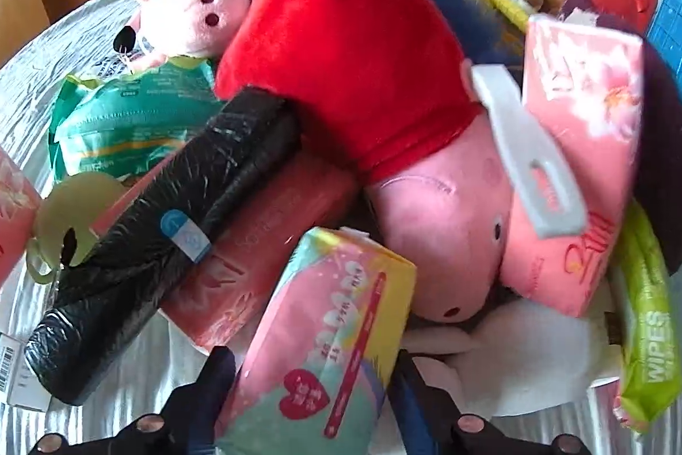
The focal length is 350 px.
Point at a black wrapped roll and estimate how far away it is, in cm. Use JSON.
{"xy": [170, 233], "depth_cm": 11.5}
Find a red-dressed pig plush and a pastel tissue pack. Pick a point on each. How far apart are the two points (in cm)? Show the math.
Red-dressed pig plush: at (365, 49), depth ≈ 10.9 cm
Pastel tissue pack: at (336, 325), depth ≈ 10.4 cm
Difference across the image ≈ 9.6 cm
Depth difference = 10.9 - 10.4 = 0.5 cm
Straight-line distance = √(difference across the image² + depth difference²) = √(9.6² + 0.5²) = 9.6 cm
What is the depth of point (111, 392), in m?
0.160
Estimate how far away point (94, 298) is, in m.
0.106
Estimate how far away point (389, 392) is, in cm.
11.1
